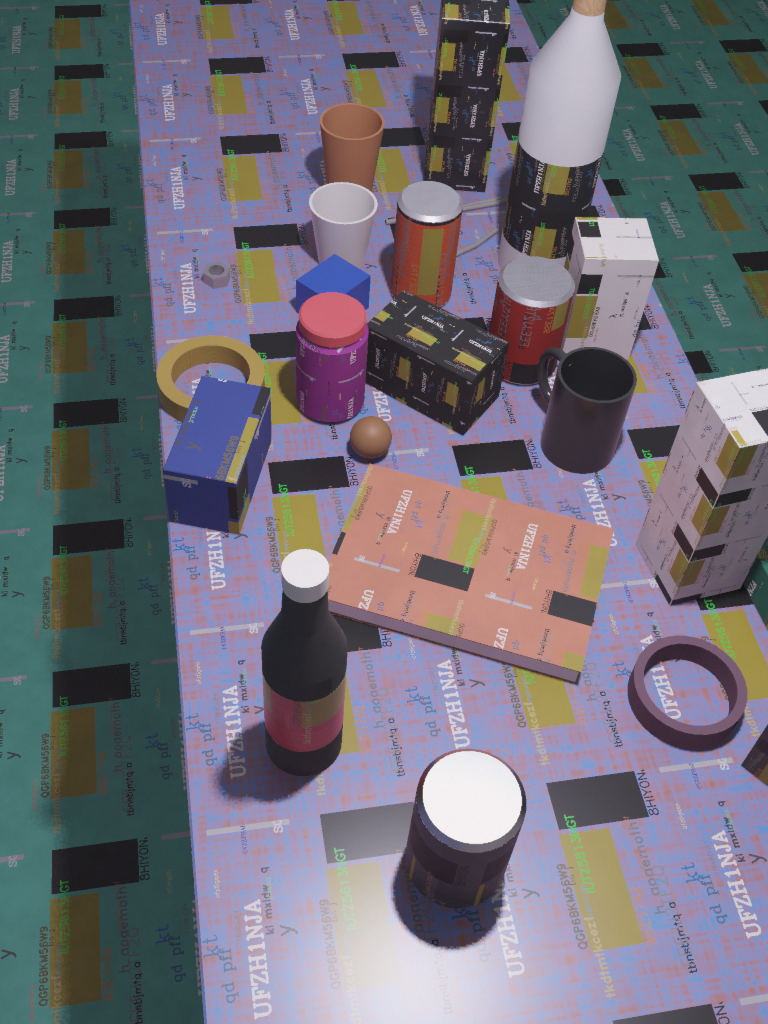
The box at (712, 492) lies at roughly 35.5 in from the camera.
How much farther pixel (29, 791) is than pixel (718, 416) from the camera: 35.6 in.
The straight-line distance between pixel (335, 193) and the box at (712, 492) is 22.3 in.
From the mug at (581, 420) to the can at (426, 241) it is 10.1 in.
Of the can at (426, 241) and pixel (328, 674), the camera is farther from the can at (426, 241).
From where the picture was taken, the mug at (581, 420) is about 41.3 in away.
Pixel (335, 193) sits 49.1 in from the camera.
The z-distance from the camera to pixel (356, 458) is 43.2 in.
